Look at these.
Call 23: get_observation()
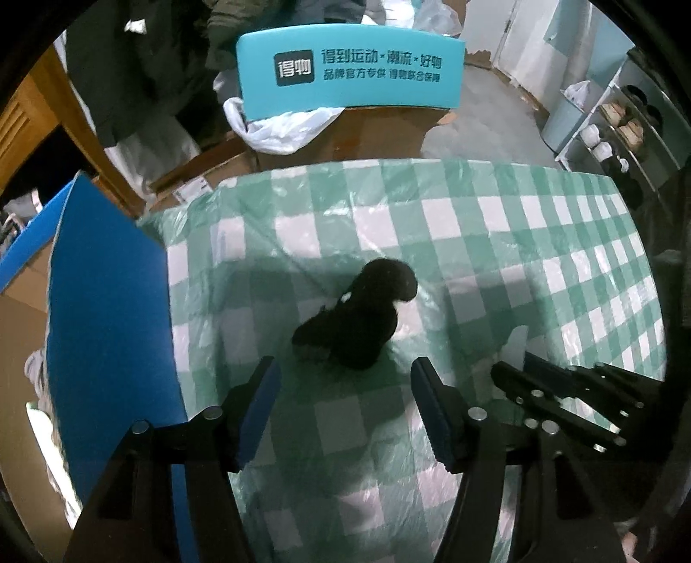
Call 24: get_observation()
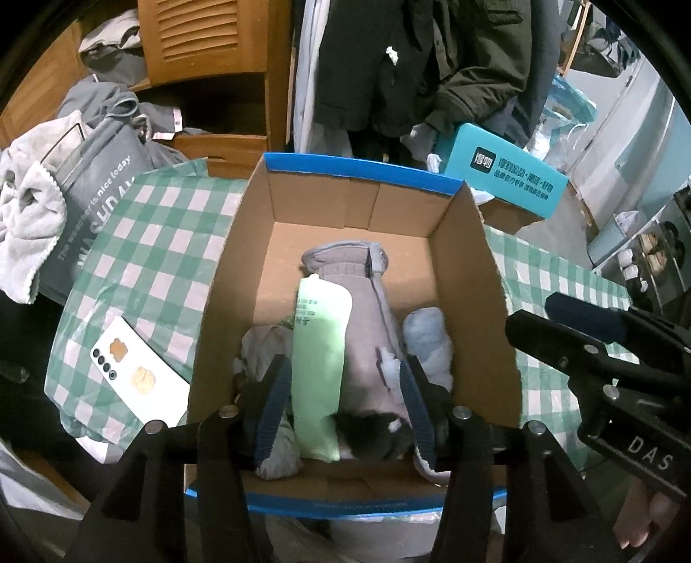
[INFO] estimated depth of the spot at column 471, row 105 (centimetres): 36.6
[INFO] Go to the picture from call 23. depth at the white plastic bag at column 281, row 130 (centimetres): 30.5
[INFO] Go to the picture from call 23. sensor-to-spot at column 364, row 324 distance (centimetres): 13.3
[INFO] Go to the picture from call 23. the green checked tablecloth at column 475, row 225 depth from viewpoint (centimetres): 20.5
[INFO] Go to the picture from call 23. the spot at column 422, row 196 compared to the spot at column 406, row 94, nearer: spot at column 422, row 196
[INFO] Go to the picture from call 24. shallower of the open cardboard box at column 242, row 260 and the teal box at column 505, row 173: open cardboard box
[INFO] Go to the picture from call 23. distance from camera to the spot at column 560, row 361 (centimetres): 18.0
